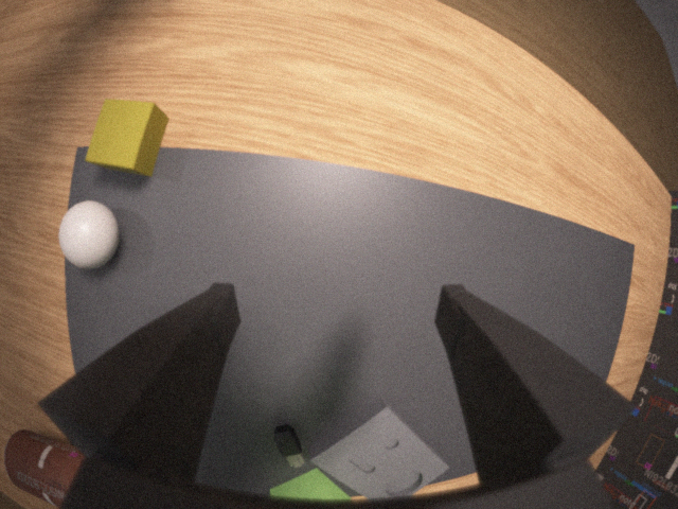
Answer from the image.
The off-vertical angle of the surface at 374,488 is 90 deg.
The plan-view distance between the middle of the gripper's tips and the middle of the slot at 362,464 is 6 inches.
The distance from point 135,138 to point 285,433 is 9 inches.
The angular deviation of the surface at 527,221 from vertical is 90 deg.
